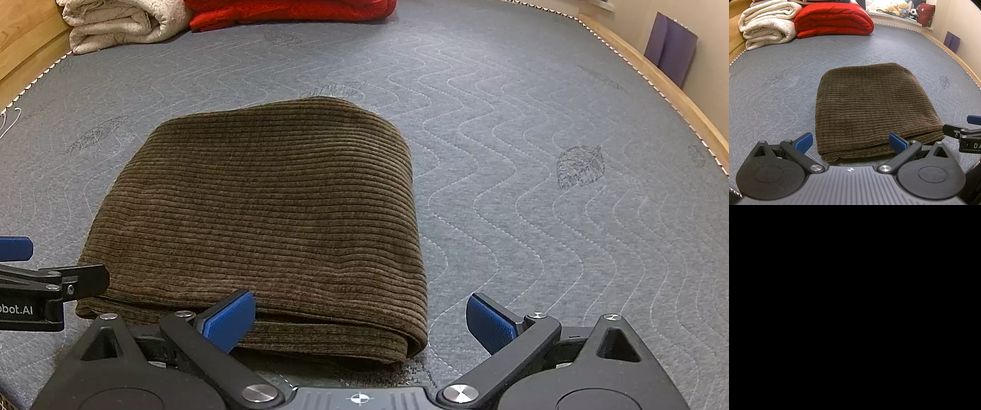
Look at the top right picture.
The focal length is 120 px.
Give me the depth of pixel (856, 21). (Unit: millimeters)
I'd say 594 millimeters.
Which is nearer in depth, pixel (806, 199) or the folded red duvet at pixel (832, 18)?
pixel (806, 199)
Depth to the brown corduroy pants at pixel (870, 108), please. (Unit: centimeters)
About 23.4 centimeters.
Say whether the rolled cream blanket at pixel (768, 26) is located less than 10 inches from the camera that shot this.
No
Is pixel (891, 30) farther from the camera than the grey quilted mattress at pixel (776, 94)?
Yes
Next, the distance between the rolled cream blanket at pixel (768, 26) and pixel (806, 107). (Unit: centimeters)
About 72.4 centimeters apart.
